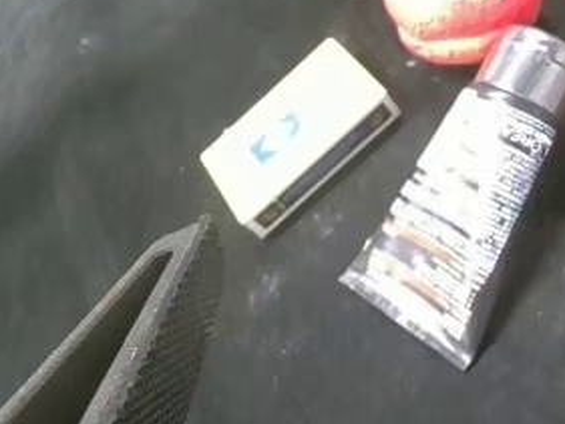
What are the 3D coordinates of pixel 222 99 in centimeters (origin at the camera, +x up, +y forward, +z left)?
(6.8, 42.1, 3.4)

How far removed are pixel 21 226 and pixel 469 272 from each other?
339mm

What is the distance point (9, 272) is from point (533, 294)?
0.35m

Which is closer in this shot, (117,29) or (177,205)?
(177,205)

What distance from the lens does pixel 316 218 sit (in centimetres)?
33.0

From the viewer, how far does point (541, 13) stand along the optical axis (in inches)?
12.08

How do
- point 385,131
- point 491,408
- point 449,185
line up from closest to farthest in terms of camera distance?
point 491,408 → point 449,185 → point 385,131

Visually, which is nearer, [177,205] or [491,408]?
[491,408]

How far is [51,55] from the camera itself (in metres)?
0.57

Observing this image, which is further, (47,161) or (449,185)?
(47,161)

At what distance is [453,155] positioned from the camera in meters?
0.26

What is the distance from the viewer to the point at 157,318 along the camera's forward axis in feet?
0.33

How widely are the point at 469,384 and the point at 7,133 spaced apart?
1.422 ft

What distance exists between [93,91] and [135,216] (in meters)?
0.14

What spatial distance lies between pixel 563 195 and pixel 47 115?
40.2 cm

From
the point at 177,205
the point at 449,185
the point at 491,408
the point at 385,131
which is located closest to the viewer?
the point at 491,408

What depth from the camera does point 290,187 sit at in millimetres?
331

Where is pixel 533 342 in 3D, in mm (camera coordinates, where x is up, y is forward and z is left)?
(-49, 234, -95)

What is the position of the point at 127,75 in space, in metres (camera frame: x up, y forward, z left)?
(0.094, 0.497, 0.104)

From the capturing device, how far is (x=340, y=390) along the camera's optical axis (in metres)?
0.28

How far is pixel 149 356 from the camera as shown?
3.75 inches

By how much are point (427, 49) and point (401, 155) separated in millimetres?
51

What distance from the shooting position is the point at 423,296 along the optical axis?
0.26 meters
